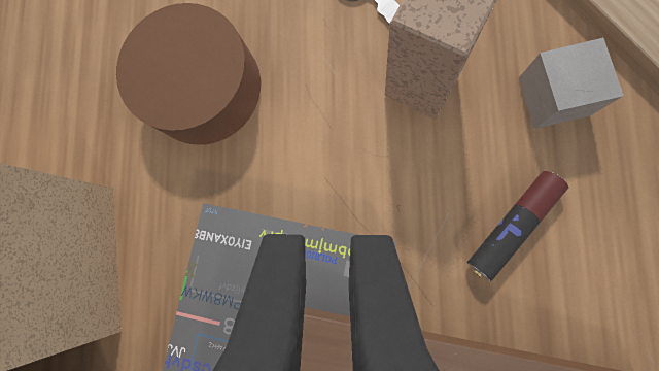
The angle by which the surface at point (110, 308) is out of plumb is 0 deg.
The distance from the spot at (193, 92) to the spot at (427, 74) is 3 inches.
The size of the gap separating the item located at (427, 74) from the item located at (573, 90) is 1 inch.
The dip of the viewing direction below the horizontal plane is 80 deg.
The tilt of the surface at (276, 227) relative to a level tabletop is 0 deg.
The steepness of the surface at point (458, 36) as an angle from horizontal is 0 deg.
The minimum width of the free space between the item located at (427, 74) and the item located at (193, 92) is 2 inches.
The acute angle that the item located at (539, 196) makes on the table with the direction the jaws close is 50 deg.
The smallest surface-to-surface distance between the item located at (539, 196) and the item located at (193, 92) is 4 inches.
